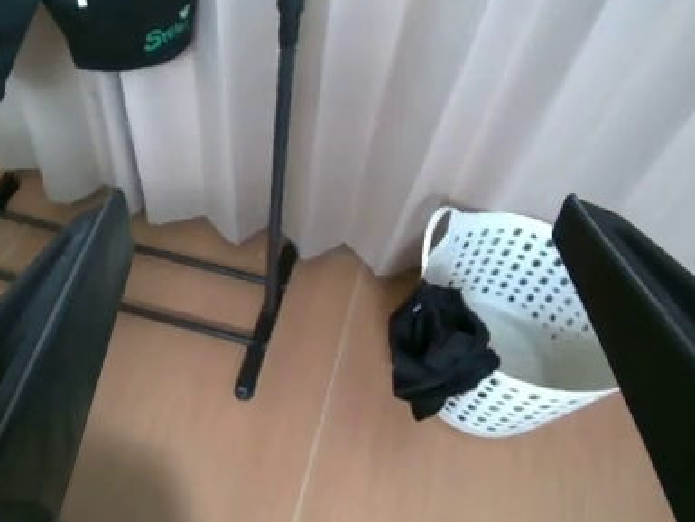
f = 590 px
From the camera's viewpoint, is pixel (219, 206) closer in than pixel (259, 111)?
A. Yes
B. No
B
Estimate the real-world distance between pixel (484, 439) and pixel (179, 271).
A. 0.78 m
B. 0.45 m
A
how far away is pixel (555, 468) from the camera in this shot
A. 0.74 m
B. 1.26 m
B
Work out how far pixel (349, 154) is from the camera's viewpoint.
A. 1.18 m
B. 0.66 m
A
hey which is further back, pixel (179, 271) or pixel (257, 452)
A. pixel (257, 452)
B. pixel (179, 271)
B
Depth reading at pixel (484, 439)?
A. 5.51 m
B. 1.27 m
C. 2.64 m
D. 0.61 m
B
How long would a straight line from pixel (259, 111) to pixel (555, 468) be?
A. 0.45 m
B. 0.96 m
B
